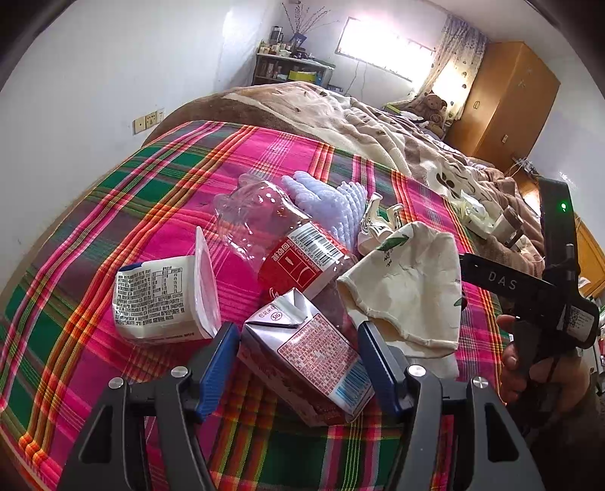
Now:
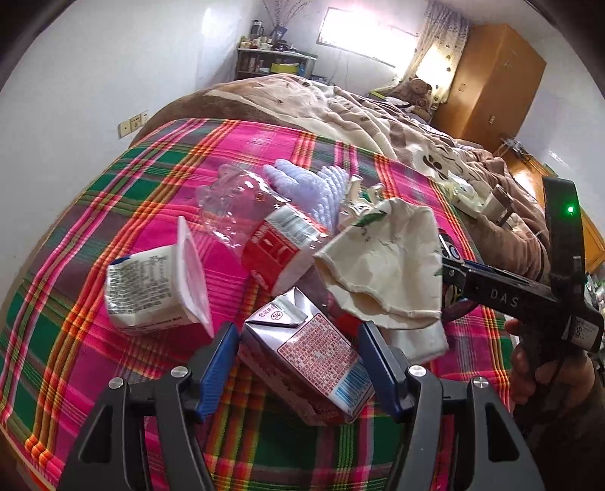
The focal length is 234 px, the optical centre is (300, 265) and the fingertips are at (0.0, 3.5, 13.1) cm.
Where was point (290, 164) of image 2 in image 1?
[310, 177]
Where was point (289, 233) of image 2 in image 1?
[311, 253]
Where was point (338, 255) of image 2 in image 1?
[360, 279]
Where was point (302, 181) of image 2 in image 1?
[324, 198]
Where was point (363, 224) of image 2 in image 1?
[387, 248]
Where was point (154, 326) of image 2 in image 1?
[164, 340]
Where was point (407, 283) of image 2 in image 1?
[425, 309]
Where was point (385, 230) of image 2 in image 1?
[406, 254]
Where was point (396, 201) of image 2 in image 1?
[418, 225]
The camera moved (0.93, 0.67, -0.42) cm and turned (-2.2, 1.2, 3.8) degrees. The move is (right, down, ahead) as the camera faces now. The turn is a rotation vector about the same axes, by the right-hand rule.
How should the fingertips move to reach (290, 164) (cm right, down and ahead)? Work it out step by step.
In image 1: (310, 177)
Lens distortion: small
Corrected for the turn = (310, 177) rotated by (2.2, -1.2, -3.8) degrees = (299, 166)
Shift in x = 299 - 290 = 9 px, too small to triangulate
Estimated depth ~ 22.6 cm
Right of the camera ~ -1.0 cm
Down from the camera ~ -10.4 cm
From the fingertips = (right, down, depth) - fingertips = (-1.0, -10.4, 22.6) - (0.0, 3.5, 13.1) = (-1.0, -13.9, 9.5) cm
Would closing now pinch that exact spot? no
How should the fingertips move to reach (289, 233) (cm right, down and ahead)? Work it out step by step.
In image 1: (311, 253)
Lens distortion: small
Corrected for the turn = (311, 253) rotated by (2.2, -1.2, -3.8) degrees = (305, 243)
Shift in x = 305 - 289 = 16 px
Pixels from centre = 305 - 300 = 5 px
Depth = (focal length * move right - pixels from centre * move ahead) / shift = (234 * 0.93 - 5 * (-0.42)) / 16 = (217.62 - (-2.1)) / 16 = 219.72 / 16 = 13.7 cm
Right of the camera = (x - centre x) * depth / focal length = (289 - 300) * 13.7 / 234 = -0.6 cm
Down from the camera = (y - centre y) * depth / focal length = (233 - 265) * 13.7 / 234 = -1.9 cm
From the fingertips = (right, down, depth) - fingertips = (-0.6, -1.9, 13.7) - (0.0, 3.5, 13.1) = (-0.6, -5.4, 0.6) cm
Would closing now pinch that exact spot? no
